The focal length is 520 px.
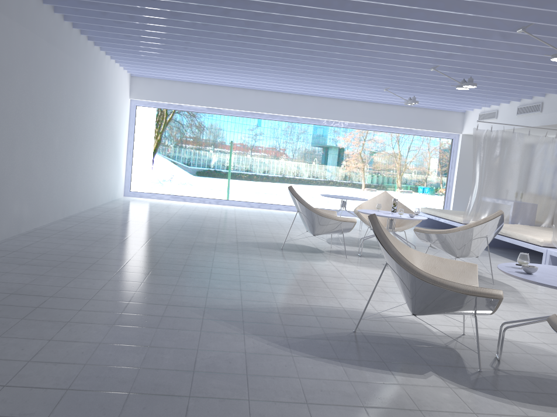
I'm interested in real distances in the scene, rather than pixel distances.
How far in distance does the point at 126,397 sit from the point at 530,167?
8.03 meters

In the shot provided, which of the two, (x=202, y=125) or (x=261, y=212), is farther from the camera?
(x=202, y=125)

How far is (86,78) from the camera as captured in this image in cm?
734

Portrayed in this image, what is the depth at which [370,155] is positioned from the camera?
1282cm

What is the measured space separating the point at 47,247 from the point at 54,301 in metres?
1.80

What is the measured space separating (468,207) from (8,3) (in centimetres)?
693

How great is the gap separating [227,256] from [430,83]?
469cm

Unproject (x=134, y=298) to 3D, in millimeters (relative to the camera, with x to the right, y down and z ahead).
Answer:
(-981, 612, 3518)

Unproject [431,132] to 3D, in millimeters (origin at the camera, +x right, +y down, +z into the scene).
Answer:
(3295, -1629, 11218)

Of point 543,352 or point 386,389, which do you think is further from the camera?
point 543,352

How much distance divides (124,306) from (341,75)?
6054mm

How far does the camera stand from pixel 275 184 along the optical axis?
12.7 metres

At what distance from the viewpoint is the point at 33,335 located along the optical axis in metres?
2.66

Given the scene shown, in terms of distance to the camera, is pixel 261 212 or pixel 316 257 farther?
pixel 261 212

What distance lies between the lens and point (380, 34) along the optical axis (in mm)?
5530

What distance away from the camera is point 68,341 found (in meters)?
2.63

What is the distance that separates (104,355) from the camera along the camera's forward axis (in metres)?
2.51

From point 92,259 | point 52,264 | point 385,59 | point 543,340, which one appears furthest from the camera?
point 385,59

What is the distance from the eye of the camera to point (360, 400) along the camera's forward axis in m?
2.30

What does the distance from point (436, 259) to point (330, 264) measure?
203cm

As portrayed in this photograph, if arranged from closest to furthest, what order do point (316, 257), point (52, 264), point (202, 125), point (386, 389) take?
point (386, 389) → point (52, 264) → point (316, 257) → point (202, 125)

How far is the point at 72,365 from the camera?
2356mm

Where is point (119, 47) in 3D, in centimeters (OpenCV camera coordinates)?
(-235, -238, 764)
